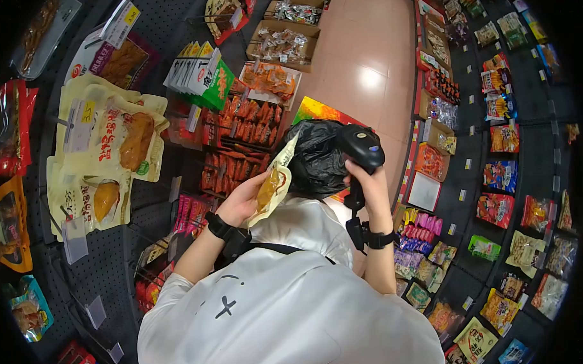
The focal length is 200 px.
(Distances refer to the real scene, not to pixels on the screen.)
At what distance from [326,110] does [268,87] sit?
617 millimetres

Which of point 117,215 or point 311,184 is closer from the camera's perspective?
point 117,215

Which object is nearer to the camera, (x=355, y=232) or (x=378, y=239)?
(x=378, y=239)

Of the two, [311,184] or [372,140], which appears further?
[311,184]

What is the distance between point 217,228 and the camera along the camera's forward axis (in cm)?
35.6

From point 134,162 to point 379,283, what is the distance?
0.52 metres

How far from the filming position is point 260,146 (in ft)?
3.32

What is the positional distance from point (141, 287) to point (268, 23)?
1.61 metres

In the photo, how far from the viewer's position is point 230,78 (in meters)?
0.61

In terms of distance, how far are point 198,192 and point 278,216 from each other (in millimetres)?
775

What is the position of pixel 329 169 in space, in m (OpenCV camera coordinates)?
(0.131, -0.045, 0.677)

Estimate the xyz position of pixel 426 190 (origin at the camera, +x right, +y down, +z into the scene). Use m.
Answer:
(0.984, 0.058, 1.191)

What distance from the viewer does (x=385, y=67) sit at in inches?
51.68

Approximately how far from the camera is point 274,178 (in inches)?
13.03

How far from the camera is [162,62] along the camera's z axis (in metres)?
0.39

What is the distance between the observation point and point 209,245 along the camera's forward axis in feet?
1.16

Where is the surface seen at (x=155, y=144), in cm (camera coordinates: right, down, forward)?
(-26.8, -7.5, 31.8)

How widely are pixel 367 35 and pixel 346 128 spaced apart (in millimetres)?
1550

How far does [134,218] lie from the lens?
0.49 m

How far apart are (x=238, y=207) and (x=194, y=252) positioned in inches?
5.28

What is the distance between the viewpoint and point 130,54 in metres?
0.24
